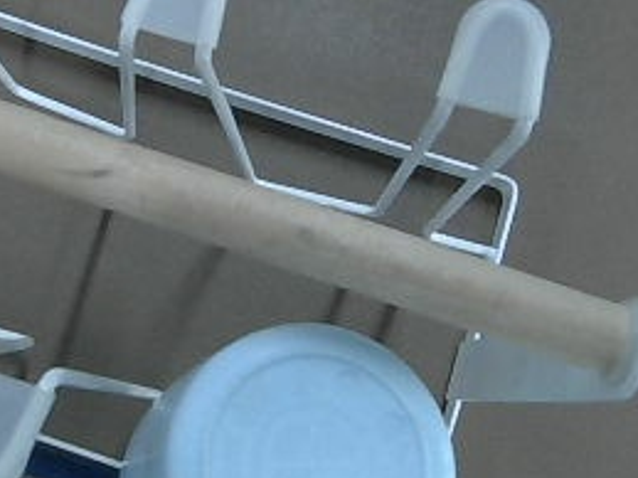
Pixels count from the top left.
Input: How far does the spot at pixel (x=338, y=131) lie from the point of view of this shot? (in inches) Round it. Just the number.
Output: 15
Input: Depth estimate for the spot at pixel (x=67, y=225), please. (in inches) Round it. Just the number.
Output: 15
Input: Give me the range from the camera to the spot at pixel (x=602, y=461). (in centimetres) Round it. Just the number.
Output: 39
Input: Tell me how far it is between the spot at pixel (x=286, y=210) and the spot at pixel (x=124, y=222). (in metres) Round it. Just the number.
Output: 0.18
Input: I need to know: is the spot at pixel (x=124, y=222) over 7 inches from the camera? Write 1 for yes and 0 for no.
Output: 1
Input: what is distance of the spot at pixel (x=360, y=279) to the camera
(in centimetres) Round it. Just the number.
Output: 21
